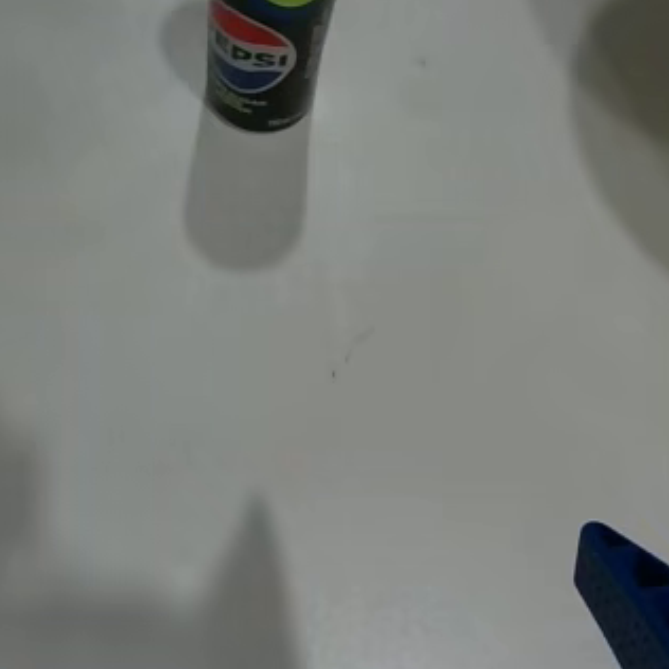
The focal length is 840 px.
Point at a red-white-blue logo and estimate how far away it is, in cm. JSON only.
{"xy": [242, 53], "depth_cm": 33.5}
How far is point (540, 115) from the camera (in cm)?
40.9
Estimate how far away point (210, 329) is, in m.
0.348
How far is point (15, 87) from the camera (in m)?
0.381
